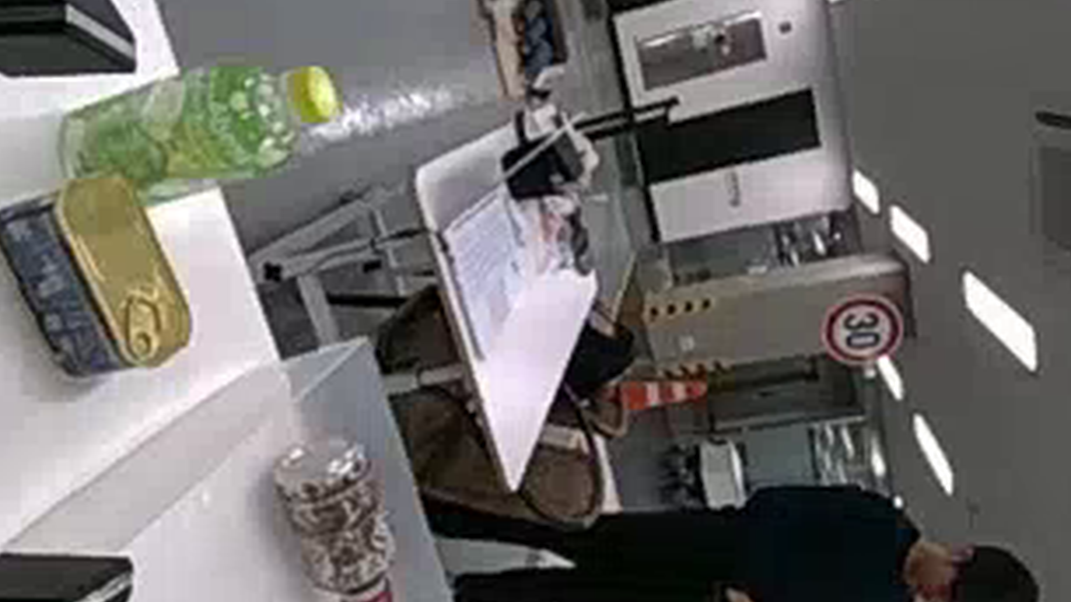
**Question:** Report the longest visible dimension of the bottle @ (201, 131). Say it as you would aloud.
**Answer:** Sixteen centimetres.

**Question:** Judging by the image, how wide do you think the bottle @ (201, 131) is? Say it as you would aloud.
**Answer:** Six centimetres.

